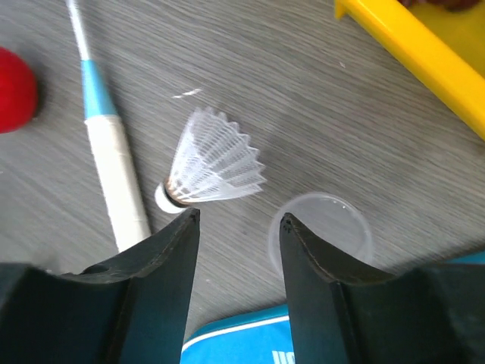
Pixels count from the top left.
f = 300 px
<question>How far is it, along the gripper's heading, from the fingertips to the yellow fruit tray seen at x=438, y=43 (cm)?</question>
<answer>4.1</answer>
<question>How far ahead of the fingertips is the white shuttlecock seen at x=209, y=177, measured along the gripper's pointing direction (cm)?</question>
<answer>3.1</answer>
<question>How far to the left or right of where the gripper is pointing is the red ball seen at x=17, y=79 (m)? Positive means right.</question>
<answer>-0.178</answer>
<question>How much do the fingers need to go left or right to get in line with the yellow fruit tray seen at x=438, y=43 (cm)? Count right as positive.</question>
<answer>8.4</answer>
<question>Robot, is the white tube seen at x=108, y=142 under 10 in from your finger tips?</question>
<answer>yep</answer>
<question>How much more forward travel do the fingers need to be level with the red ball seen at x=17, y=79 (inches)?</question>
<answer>5.1</answer>
